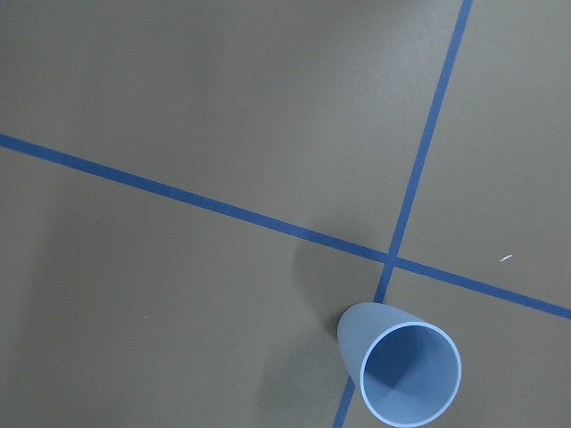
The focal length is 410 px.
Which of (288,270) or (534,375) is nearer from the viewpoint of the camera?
(288,270)

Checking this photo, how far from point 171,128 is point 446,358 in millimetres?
294

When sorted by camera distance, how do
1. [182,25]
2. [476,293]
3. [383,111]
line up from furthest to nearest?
1. [476,293]
2. [383,111]
3. [182,25]

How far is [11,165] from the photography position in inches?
13.51

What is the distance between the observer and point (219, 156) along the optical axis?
371mm

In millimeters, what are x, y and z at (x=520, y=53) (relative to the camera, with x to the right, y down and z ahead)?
(235, -164, 413)

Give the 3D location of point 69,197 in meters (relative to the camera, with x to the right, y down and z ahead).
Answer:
(-0.184, -0.016, 0.352)

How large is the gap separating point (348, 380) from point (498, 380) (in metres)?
0.163

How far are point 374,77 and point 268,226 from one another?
0.564 feet

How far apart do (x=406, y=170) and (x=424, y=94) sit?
0.248 feet

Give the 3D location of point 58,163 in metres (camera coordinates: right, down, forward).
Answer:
(-0.192, -0.045, 0.349)

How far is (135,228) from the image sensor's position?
36.2cm

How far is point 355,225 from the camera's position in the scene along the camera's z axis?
395mm

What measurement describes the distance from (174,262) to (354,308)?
0.555 ft

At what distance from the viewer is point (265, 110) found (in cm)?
37.5

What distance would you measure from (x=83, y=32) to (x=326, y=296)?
1.032ft

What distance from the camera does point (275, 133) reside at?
37.8cm

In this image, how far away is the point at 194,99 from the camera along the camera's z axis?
0.364 metres

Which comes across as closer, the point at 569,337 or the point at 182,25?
the point at 182,25

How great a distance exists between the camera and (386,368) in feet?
1.246

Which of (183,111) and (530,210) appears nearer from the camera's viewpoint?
(183,111)

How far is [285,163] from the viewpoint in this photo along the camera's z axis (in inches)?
14.99

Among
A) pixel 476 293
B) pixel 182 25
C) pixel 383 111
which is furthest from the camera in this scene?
pixel 476 293
